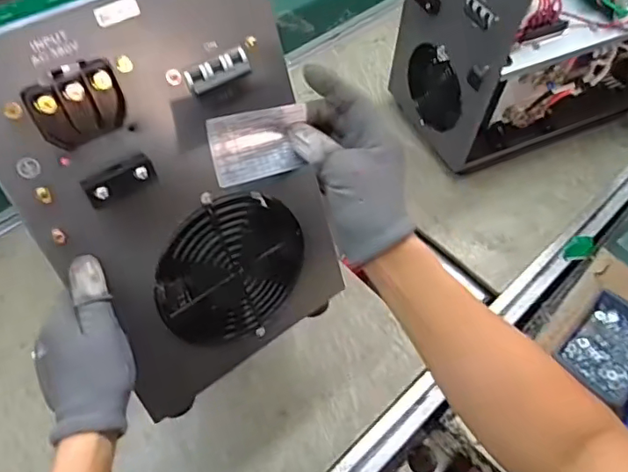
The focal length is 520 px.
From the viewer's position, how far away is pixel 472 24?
715 mm

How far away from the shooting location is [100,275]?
39.1 cm

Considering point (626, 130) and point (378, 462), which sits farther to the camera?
point (626, 130)

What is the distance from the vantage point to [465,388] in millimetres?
397

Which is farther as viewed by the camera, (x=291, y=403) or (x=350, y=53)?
(x=350, y=53)

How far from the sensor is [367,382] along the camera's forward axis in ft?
2.415

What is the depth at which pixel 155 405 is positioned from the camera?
492 millimetres

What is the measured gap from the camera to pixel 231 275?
47.2 cm

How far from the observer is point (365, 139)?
38.7 centimetres

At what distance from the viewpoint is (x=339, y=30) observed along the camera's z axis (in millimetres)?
1182

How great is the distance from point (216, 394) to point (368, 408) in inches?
7.96

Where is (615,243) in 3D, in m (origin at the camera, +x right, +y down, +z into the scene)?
(0.486, 0.009, 0.861)

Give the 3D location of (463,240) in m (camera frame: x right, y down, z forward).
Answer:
(0.246, 0.005, 0.876)

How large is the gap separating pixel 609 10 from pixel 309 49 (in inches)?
22.23

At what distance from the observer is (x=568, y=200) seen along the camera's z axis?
0.923 m

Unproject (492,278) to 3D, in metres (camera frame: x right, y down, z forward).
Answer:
(0.277, 0.063, 0.829)

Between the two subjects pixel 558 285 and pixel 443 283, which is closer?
pixel 443 283

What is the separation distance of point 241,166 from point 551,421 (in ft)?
0.902

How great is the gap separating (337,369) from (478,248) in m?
0.309

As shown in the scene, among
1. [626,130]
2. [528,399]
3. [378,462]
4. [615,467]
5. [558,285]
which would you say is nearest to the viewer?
[615,467]

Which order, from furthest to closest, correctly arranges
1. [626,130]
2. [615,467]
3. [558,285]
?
[626,130] → [558,285] → [615,467]

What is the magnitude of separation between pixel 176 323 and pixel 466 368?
0.241m
